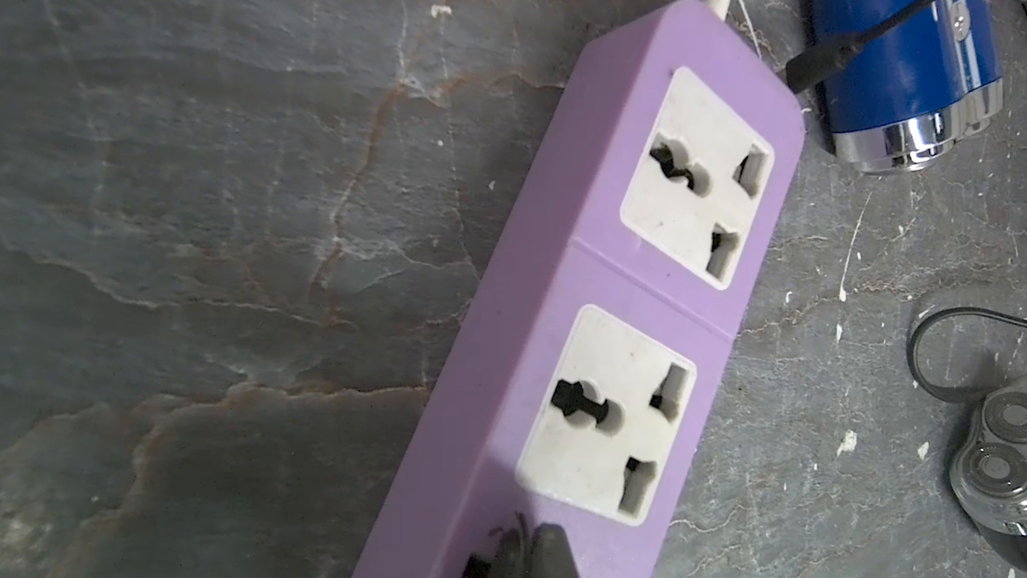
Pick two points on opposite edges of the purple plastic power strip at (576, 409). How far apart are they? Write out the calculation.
True span ≈ 5.6 cm
Edge pixels: (449, 355), (692, 459)
Span in pixels = √((692 - 449)² + (459 - 355)²) = 264 px
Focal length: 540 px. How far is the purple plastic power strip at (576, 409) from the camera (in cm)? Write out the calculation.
Distance = focal length · true span / span in pixels = 540 · 5.6 / 264 = 11.5 cm
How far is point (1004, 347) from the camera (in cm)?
24.4
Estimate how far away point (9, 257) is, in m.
0.09
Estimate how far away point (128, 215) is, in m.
0.09
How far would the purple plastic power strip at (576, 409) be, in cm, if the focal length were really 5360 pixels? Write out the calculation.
Distance = focal length · true span / span in pixels = 5360 · 5.6 / 264 = 113.7 cm
